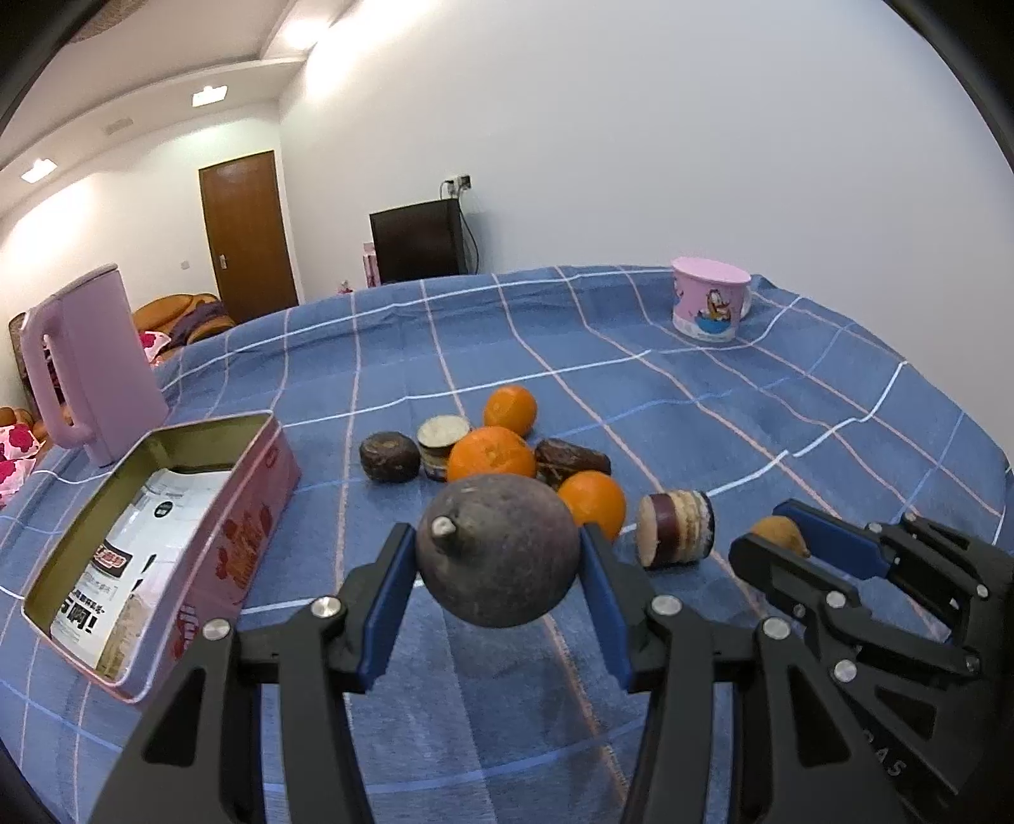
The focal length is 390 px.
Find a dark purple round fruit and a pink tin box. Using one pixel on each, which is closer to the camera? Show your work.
Dark purple round fruit: pixel (498, 542), depth ≈ 9.5 cm
Pink tin box: pixel (213, 570), depth ≈ 13.7 cm
Compare the depths: 9.5 < 13.7
Closer to the camera: dark purple round fruit
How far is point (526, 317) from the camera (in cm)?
44.0
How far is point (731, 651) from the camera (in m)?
0.06
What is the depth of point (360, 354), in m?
0.40
